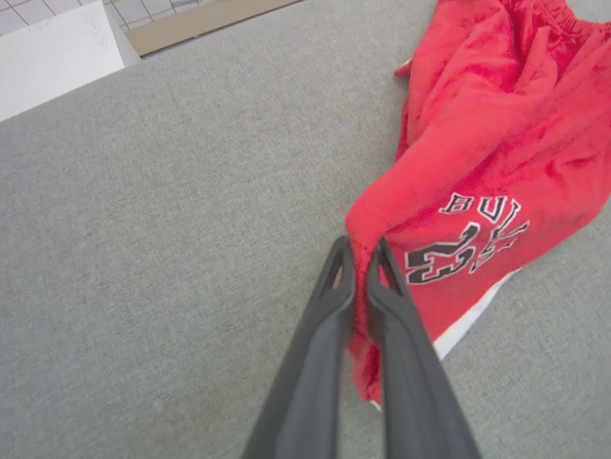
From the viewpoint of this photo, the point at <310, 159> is two hundred thirty-six millimetres away.
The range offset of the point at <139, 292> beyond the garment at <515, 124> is fifty-four millimetres.
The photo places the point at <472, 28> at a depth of two hundred thirty-three millimetres.
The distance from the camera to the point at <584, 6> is two hundred seventy millimetres.
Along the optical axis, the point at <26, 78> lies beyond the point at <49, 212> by three hundred fifty-three millimetres.
